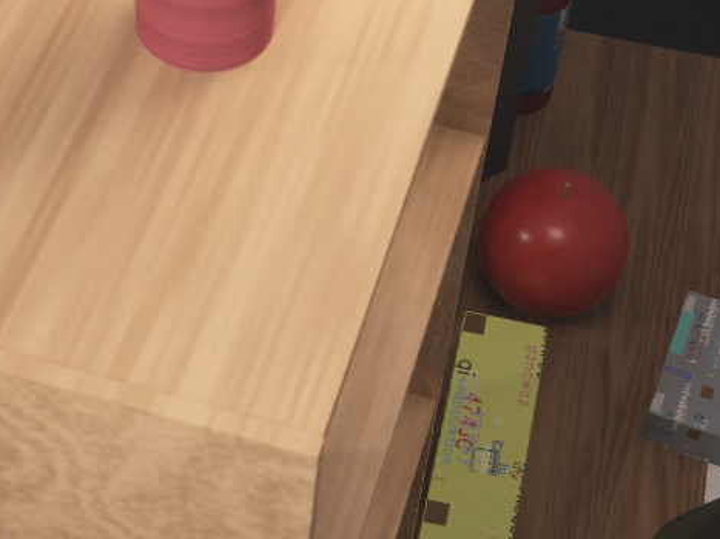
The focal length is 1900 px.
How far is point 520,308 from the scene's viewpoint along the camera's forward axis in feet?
3.42

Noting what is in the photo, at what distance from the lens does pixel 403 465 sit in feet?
2.59

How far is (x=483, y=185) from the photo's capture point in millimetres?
1120

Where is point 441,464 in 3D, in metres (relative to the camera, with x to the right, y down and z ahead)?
(0.041, 0.097, 0.952)

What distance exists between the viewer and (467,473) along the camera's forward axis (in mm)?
949

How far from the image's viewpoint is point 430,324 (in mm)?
773

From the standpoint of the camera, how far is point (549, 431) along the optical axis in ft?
3.32

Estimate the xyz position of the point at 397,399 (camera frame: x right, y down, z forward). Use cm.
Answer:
(1.2, 4.2, 60.8)

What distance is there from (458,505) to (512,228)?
0.530ft

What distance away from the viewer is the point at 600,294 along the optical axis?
3.374 ft

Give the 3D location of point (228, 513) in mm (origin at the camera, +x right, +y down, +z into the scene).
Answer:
(-29, 54, 421)

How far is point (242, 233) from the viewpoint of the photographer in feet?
1.41

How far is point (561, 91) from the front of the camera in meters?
1.17
